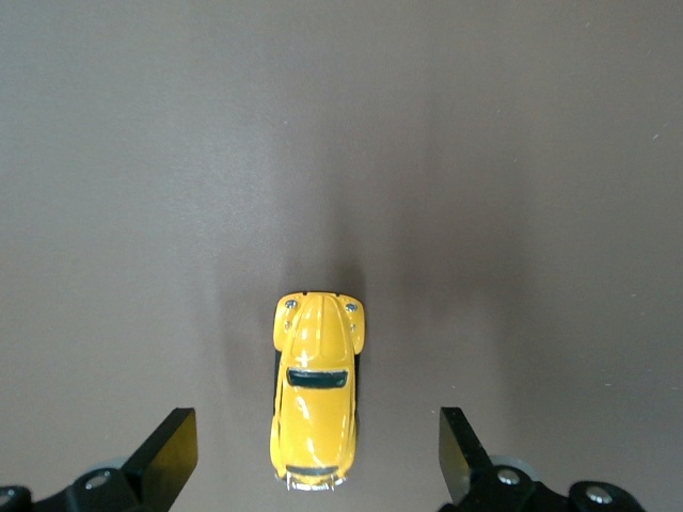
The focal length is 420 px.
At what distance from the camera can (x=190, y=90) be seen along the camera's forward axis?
21.1 centimetres

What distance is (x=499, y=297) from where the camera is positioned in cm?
23.5

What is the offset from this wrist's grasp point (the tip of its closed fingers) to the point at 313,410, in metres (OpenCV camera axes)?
(-0.005, 0.010, 0.035)

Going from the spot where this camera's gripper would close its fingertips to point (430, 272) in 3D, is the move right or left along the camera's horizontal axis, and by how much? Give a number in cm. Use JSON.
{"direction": "right", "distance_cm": 5.8}

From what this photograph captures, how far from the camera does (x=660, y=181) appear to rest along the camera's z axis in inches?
9.18

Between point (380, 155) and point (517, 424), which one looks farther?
point (517, 424)

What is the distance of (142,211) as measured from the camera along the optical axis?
0.217 meters

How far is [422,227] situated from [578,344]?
11.7 cm

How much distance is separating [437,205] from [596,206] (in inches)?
3.62

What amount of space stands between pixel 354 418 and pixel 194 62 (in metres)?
0.205

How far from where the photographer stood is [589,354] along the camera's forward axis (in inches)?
9.56

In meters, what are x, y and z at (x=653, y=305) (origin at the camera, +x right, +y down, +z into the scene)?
(0.182, 0.027, 0.242)

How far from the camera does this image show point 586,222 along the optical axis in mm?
233

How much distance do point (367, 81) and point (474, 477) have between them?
0.187m

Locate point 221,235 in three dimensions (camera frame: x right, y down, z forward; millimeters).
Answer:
(-66, -14, 221)

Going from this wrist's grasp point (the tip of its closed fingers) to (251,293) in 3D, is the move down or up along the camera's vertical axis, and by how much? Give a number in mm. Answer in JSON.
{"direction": "up", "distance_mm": 44}

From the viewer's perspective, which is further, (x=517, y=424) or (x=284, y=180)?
(x=517, y=424)

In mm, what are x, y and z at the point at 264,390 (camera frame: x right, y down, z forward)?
(-46, 74, 233)

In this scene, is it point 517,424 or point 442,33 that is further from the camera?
point 517,424

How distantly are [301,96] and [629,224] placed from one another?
0.648 feet

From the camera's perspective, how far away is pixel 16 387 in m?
0.223

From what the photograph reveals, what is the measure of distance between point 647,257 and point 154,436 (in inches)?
10.46

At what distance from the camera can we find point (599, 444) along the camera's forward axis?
250 mm

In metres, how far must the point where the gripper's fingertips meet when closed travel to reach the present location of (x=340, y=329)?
0.051

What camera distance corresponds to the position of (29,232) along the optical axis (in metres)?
0.214
